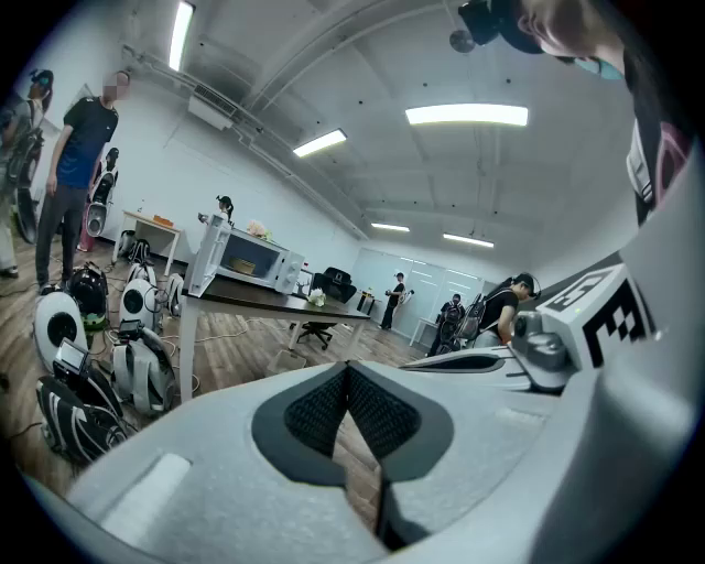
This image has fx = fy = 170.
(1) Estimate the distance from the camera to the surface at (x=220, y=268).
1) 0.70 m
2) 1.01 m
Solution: 1
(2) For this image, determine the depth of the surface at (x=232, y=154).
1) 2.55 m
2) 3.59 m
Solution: 1
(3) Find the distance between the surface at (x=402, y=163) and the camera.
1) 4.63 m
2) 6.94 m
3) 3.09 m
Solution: 3
